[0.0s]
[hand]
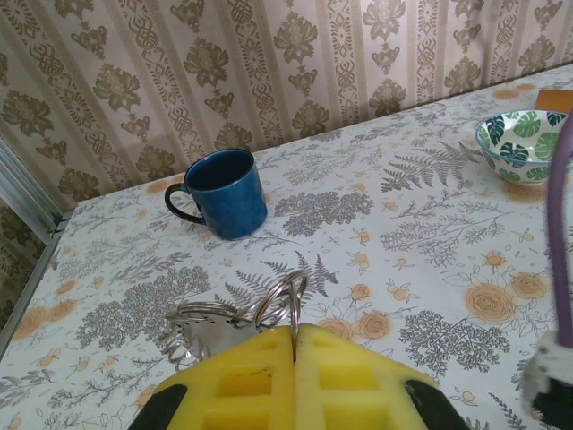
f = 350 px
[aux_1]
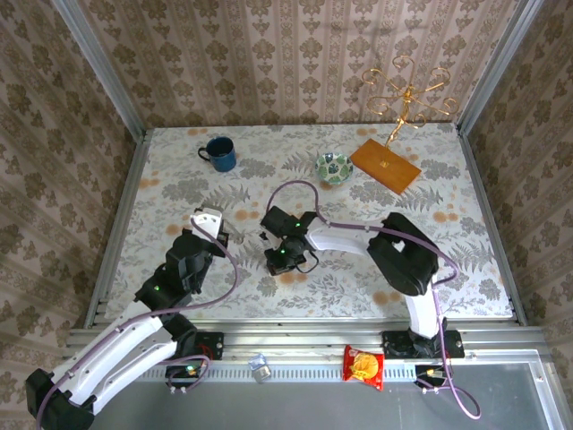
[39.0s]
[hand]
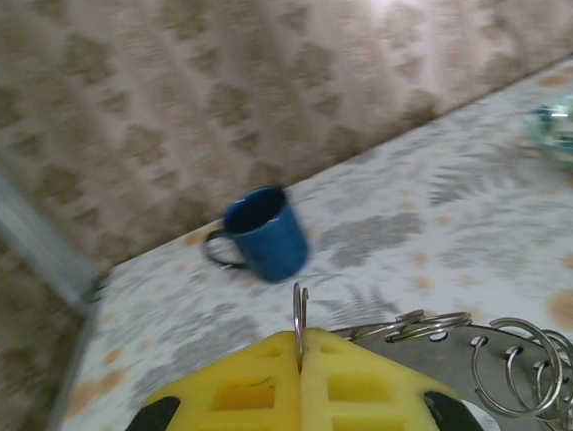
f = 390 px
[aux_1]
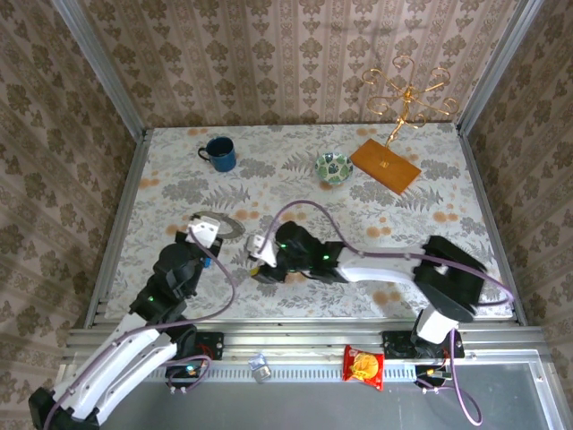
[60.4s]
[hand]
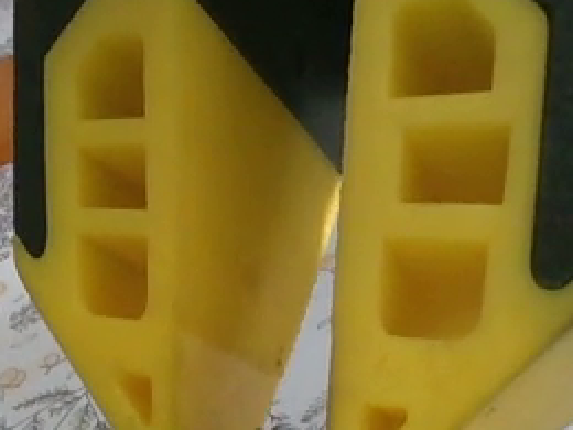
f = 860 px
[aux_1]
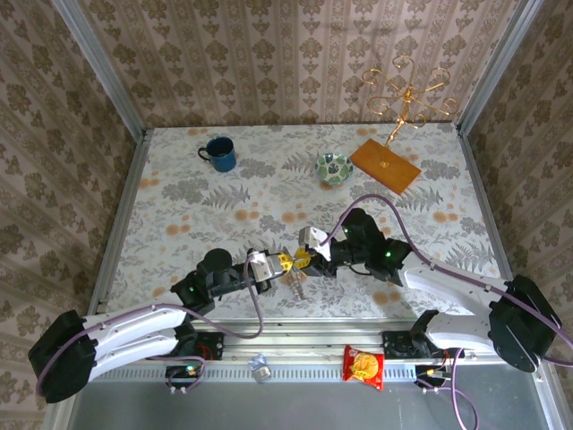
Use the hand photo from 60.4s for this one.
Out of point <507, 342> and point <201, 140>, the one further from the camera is point <201, 140>.
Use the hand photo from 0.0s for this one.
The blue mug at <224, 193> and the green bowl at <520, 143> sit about 38.4 centimetres from each other.
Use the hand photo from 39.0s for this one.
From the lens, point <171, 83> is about 55.4 centimetres away.
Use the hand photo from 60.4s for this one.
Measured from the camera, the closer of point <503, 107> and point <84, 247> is point <503, 107>.
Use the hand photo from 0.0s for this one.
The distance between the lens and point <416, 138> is 54.2 centimetres.
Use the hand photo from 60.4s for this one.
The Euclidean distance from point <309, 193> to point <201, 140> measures 3.3 centimetres.
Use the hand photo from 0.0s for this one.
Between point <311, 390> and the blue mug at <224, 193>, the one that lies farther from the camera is the blue mug at <224, 193>.
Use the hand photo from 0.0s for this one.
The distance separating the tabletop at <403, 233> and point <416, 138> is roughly 21.0 centimetres.
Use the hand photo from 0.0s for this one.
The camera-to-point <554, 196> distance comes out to 15.3 centimetres.
